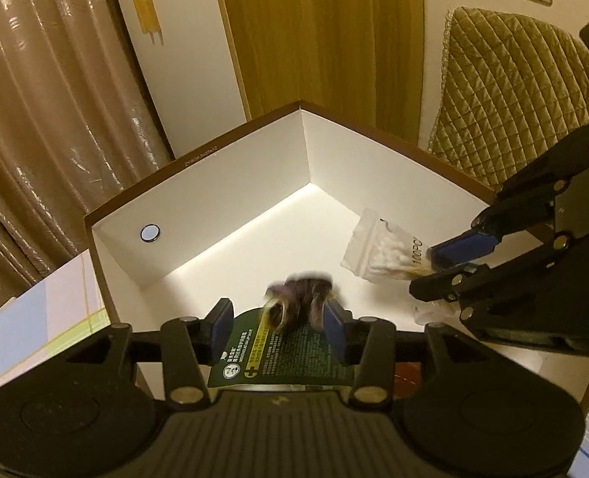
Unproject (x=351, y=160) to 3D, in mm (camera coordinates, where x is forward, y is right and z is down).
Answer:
(299, 57, -77)

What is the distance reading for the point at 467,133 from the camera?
597 millimetres

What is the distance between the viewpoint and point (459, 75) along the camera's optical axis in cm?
53.5

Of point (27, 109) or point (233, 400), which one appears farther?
point (27, 109)

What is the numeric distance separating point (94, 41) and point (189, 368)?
1188mm

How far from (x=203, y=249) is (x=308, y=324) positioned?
15.1 cm

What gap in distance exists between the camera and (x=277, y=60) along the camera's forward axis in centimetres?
42.6

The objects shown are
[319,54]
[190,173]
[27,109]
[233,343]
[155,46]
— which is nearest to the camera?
[233,343]

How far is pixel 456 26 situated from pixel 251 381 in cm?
69.4

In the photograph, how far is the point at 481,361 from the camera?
74mm

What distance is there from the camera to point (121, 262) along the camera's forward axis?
26.9 centimetres

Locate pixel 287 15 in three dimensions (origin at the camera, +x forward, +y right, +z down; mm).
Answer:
(385, -7, -335)

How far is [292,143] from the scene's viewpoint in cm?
33.0

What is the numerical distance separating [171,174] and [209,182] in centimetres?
4.2

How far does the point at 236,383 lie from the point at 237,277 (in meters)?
0.125

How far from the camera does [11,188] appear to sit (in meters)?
0.847

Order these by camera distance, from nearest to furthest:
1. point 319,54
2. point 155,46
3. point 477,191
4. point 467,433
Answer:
point 467,433 → point 477,191 → point 319,54 → point 155,46

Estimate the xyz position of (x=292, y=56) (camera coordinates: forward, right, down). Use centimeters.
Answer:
(43.6, -0.1, -28.7)

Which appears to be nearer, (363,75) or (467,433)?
(467,433)

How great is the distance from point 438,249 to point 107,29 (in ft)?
3.852

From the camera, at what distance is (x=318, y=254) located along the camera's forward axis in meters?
0.319

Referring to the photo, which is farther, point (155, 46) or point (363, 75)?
point (155, 46)

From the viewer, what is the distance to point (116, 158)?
1093mm
